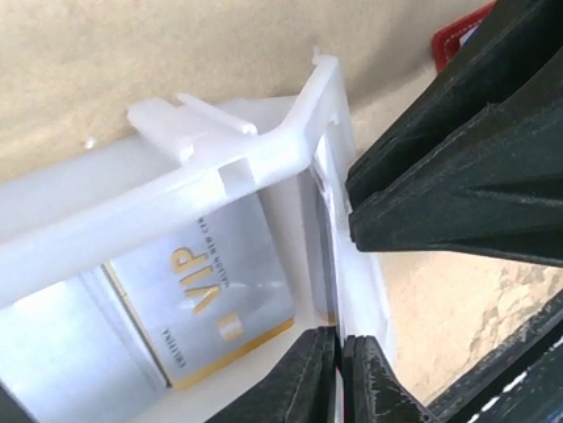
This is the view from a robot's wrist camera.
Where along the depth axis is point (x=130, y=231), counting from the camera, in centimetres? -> About 11.7 cm.
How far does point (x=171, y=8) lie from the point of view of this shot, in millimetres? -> Roughly 186 mm.
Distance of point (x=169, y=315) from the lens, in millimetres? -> It's 210 mm away.
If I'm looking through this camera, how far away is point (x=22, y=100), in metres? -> About 0.178 m from the camera.
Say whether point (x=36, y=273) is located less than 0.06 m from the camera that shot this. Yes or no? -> No.
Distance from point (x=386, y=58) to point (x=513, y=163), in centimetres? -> Straight line: 9.2 cm.
